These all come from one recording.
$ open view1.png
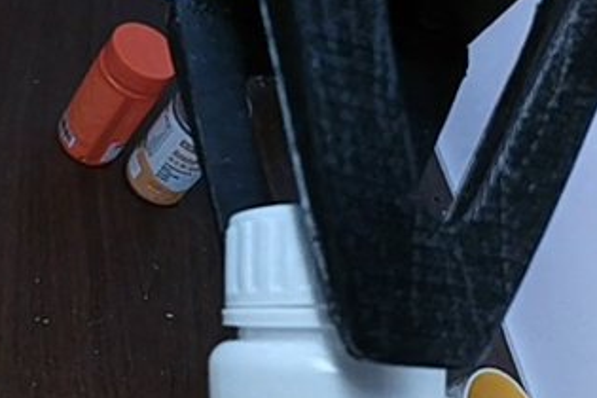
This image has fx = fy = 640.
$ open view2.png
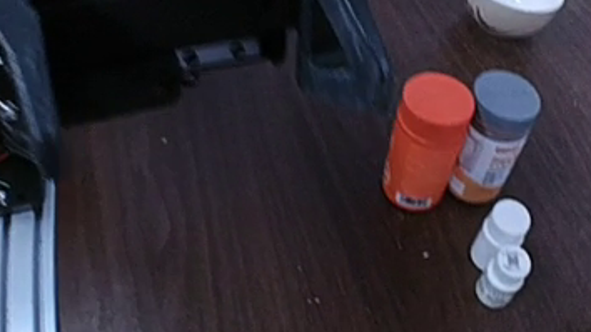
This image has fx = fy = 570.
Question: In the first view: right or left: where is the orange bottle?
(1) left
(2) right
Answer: (1) left

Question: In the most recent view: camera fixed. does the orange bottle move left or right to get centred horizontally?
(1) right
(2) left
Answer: (2) left

